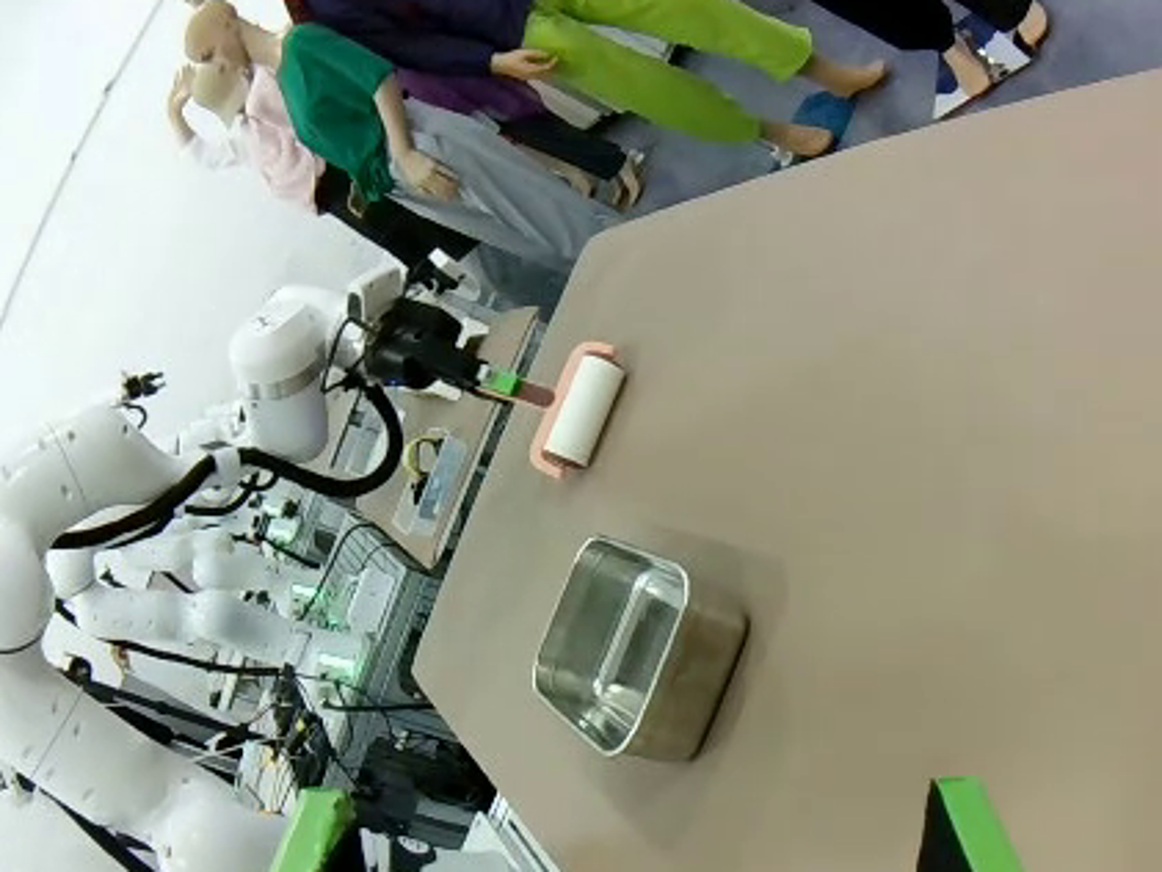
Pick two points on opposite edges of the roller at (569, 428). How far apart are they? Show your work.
Physical span: about 13.5 cm
Edges: (550, 476), (605, 346)
Span in the image = sqrt((605 - 550)^2 + (476 - 346)^2) = 141 px
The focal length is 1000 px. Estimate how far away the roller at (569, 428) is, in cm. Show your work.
Depth = focal length * physical span / span in the image = 1000 * 13.5 / 141 = 95.7 cm
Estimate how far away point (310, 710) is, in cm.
218.4
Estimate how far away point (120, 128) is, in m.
3.59
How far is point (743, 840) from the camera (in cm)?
55.1
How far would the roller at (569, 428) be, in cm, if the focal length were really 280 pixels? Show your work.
Depth = focal length * physical span / span in the image = 280 * 13.5 / 141 = 26.8 cm
